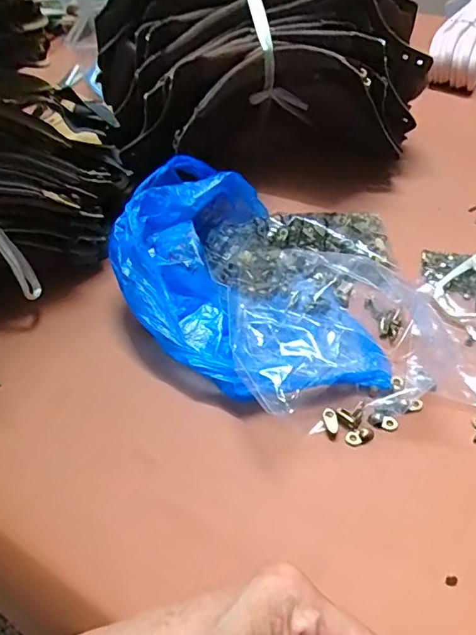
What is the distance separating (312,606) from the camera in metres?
0.195

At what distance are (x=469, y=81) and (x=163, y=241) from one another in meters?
0.484

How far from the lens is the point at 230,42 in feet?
1.489

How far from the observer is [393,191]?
524 millimetres

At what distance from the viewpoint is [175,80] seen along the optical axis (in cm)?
41.4

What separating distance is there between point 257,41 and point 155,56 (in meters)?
0.097

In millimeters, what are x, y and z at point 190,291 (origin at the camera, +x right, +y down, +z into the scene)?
(-37, -20, 374)

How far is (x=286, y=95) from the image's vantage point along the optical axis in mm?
499

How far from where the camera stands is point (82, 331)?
41.0 centimetres

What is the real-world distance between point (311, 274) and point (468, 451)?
0.184m

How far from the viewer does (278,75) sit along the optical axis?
1.573 feet

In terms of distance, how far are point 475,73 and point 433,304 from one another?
0.410m

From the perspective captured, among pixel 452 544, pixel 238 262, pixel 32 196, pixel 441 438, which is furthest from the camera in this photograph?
pixel 238 262

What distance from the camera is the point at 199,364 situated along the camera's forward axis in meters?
0.332

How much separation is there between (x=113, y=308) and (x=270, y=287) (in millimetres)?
140

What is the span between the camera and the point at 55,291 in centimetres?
43.4

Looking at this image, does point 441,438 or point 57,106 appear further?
point 57,106

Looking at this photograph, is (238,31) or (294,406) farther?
(238,31)

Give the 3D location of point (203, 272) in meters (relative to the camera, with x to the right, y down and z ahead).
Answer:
(-0.027, -0.036, 0.376)

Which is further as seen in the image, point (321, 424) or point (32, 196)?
point (32, 196)

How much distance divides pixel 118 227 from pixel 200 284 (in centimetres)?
7.9

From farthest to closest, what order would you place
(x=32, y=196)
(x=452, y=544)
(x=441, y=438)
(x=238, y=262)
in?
(x=238, y=262) > (x=32, y=196) > (x=441, y=438) > (x=452, y=544)

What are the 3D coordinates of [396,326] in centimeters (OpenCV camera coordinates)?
(12.1, 0.7, 37.0)
